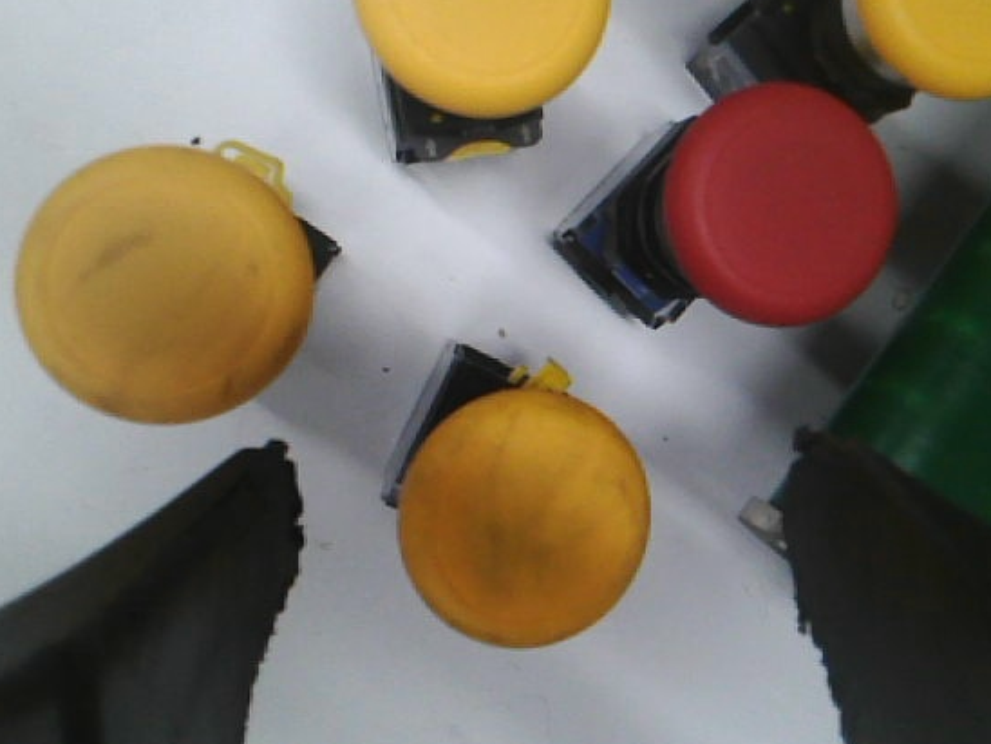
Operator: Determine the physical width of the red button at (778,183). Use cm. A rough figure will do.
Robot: 4 centimetres.
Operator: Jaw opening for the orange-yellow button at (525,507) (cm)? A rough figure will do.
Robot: 4 centimetres.
